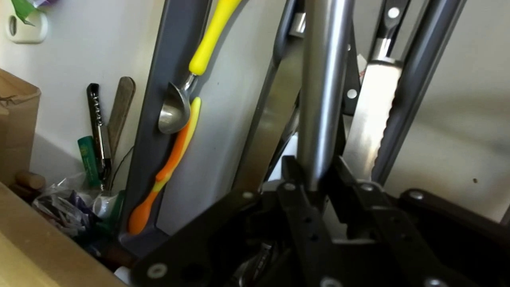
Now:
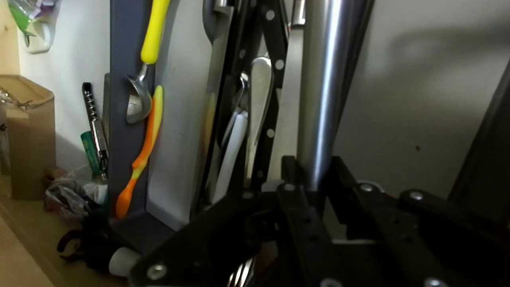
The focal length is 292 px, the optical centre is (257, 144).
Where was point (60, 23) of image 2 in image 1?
[65, 15]
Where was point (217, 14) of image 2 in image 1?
[290, 38]
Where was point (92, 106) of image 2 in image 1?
[98, 109]
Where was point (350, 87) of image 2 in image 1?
[413, 121]
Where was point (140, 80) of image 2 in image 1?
[185, 90]
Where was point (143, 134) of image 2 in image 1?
[170, 145]
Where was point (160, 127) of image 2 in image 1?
[191, 140]
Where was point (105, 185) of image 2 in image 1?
[109, 197]
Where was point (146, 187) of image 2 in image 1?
[160, 202]
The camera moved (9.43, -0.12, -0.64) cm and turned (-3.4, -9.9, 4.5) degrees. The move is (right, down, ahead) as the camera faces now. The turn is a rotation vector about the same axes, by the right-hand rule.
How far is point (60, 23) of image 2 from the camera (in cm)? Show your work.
Match in image 1: (65, 15)
Lens distortion: small
Without the rotation = (65, 15) rotated by (3.4, 9.9, -4.5) degrees = (118, 20)
Shift in x = 118 - 60 = 58 px
Pixels from centre = 118 - 257 = -139 px
Depth = (focal length * move right - pixels from centre * move ahead) / shift = (292 * 9.43 - (-139) * (-0.64)) / 58 = (2753.56 - 88.96) / 58 = 2664.6 / 58 = 45.9 cm
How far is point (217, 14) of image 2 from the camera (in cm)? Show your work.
Match in image 1: (290, 38)
Lens distortion: small
Without the rotation = (290, 38) rotated by (3.4, 9.9, -4.5) degrees = (334, 9)
Shift in x = 334 - 217 = 117 px
Pixels from centre = 334 - 257 = 77 px
Depth = (focal length * move right - pixels from centre * move ahead) / shift = (292 * 9.43 - 77 * (-0.64)) / 117 = (2753.56 - (-49.28)) / 117 = 2802.84 / 117 = 24.0 cm
